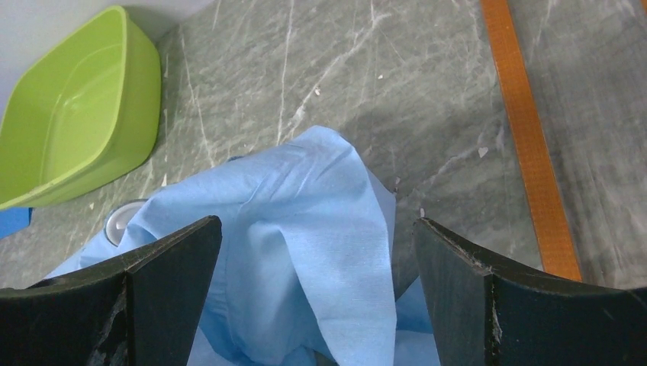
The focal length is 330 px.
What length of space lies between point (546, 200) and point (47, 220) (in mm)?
767

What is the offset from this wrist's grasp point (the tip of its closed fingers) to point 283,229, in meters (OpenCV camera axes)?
(-0.025, 0.013, 0.068)

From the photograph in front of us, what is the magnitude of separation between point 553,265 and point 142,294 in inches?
9.72

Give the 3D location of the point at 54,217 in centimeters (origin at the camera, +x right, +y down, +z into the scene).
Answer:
(-49.7, 6.5, 59.2)

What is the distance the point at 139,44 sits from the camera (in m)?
0.493

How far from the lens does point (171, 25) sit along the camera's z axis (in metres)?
0.568

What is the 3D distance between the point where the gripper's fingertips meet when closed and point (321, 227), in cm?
6.3

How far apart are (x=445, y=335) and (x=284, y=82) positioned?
1.204 feet

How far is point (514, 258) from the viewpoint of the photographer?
257 mm

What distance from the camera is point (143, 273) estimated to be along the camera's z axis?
0.088 meters

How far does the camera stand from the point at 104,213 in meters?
0.523

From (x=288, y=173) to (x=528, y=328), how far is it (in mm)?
179

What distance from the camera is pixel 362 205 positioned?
0.211 metres

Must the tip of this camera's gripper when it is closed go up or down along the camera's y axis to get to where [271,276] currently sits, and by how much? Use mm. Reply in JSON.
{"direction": "down", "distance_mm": 52}

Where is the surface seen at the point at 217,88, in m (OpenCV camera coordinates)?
(-0.161, -0.133, 0.474)

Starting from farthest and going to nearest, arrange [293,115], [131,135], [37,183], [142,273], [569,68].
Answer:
1. [37,183]
2. [131,135]
3. [293,115]
4. [569,68]
5. [142,273]

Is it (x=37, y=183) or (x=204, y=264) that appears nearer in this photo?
(x=204, y=264)

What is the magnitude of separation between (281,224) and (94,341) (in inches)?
6.06

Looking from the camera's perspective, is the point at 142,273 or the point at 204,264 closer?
the point at 142,273

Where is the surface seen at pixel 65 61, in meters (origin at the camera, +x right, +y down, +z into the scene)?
(-0.482, -0.220, 0.599)

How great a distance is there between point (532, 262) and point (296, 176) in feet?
0.628

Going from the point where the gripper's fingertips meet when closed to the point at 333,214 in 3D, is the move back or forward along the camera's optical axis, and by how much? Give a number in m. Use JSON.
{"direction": "forward", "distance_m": 0.066}

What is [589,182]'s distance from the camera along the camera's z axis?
9.69 inches

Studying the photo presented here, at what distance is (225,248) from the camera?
0.798 feet

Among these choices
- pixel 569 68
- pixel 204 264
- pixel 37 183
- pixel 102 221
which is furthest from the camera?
pixel 37 183

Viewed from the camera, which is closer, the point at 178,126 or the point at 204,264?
the point at 204,264

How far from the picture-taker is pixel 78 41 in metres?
0.566
